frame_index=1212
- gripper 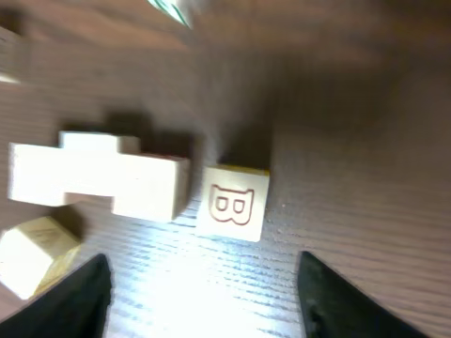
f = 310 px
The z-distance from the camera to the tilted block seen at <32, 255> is 15.3 cm.
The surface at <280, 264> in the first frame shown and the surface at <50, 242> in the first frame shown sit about 12.8 cm from each other.
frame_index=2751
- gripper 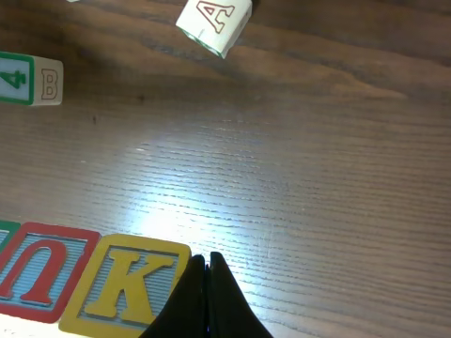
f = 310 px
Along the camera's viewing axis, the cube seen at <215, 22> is 15.9 cm out.
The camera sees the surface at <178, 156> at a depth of 20.6 cm.
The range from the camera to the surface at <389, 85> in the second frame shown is 18.9 cm.
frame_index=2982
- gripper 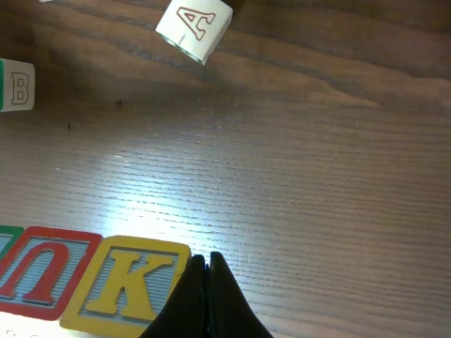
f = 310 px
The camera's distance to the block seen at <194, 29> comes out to 15.6 cm.
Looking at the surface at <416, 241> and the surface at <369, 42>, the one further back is the surface at <416, 241>.
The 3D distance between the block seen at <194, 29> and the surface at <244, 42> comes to 4.1 cm.
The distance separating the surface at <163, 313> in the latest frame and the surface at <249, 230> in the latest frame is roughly 15.7 cm.
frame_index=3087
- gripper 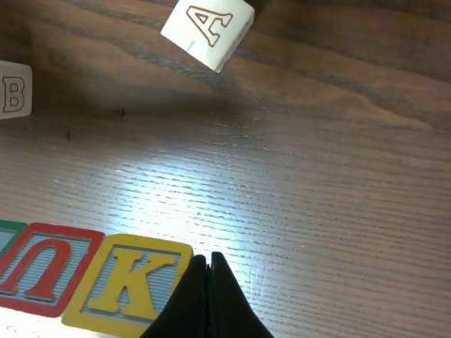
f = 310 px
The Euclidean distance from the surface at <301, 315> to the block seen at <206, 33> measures 17.3 cm.
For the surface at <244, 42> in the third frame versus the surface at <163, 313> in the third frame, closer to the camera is the surface at <163, 313> in the third frame.
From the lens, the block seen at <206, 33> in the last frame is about 13.0 cm away.
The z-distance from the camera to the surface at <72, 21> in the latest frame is 15.9 cm.
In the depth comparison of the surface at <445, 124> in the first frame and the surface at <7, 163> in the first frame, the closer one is the surface at <445, 124> in the first frame.
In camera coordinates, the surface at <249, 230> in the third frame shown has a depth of 21.4 cm.
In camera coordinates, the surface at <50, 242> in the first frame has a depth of 16.4 cm.
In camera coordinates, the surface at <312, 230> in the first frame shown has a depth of 16.3 cm.
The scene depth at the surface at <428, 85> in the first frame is 15.0 cm.
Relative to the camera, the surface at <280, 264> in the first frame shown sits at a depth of 16.6 cm.
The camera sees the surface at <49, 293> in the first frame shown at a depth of 6.4 cm.
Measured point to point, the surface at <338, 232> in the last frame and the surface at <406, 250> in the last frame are 3.9 cm apart.
